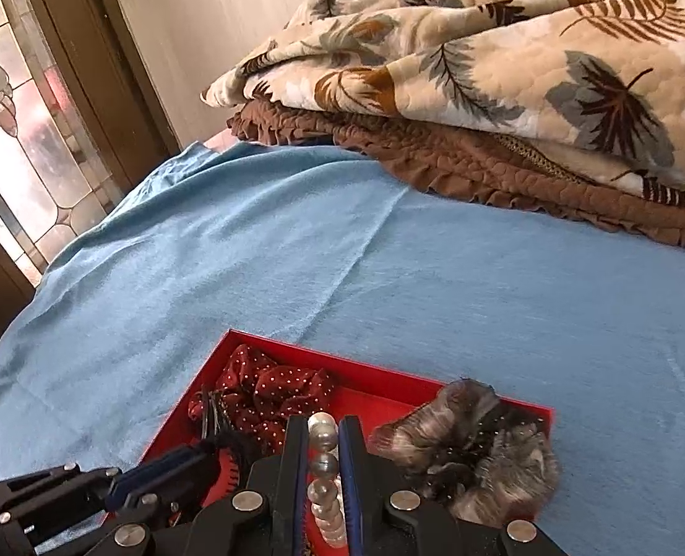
1. the depth at pixel x=177, y=283?
38.4 centimetres.
2. the depth at pixel x=482, y=333?
28.1 centimetres.
3. the depth at pixel x=530, y=443?
16.1 centimetres.
4. the depth at pixel x=298, y=370?
25.0 centimetres.
5. the depth at pixel x=610, y=206?
33.2 centimetres.
